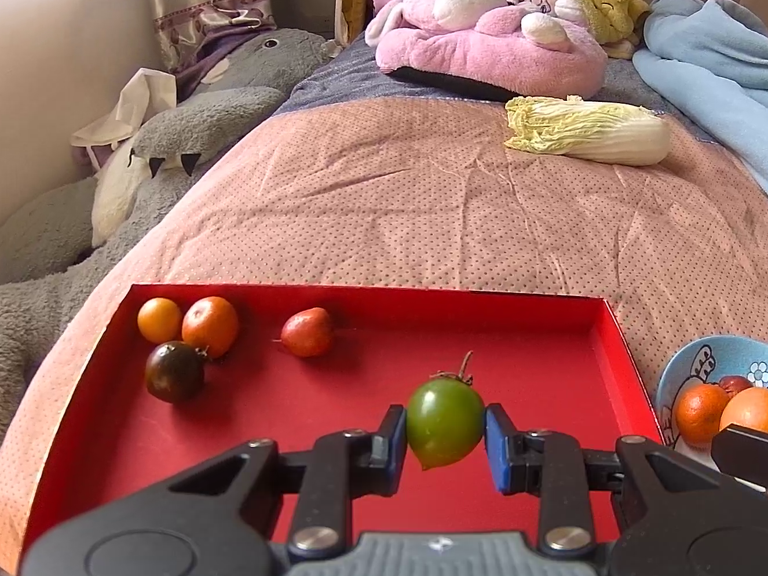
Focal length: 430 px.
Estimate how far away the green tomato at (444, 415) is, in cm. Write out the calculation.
Actual span: about 3.0 cm
Opposite edges: (443, 377), (447, 465)
Span in pixels = sqrt((447 - 443)^2 + (465 - 377)^2) = 88 px
Depth = focal length * actual span / span in pixels = 430 * 3.0 / 88 = 14.7 cm
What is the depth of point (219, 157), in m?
0.73
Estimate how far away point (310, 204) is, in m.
0.37
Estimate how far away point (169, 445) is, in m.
0.20
